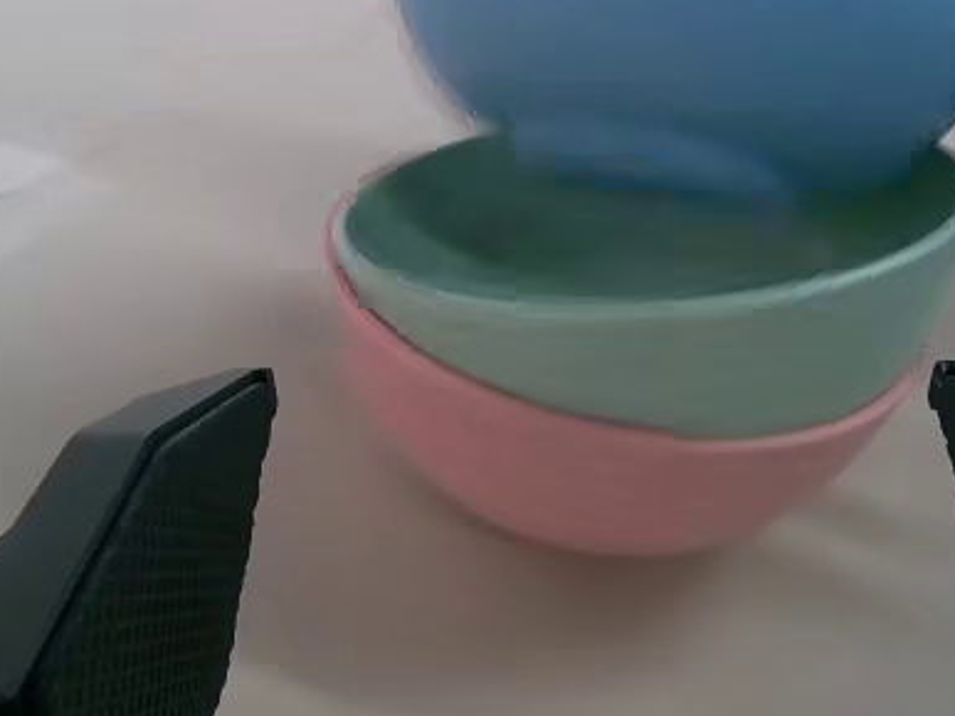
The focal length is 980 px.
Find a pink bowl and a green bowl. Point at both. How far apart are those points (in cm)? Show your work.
Pink bowl: pixel (578, 482), depth: about 16.4 cm
Green bowl: pixel (655, 309), depth: about 14.5 cm
Offset in the image plane: about 3.1 cm
Depth offset = 16.4 - 14.5 = 1.9 cm
Total distance = sqrt(offset in the image plane^2 + depth offset^2) = sqrt(3.1^2 + 1.9^2) = 3.6 cm
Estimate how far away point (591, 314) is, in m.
0.146
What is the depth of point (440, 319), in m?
0.159
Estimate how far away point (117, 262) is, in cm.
30.6
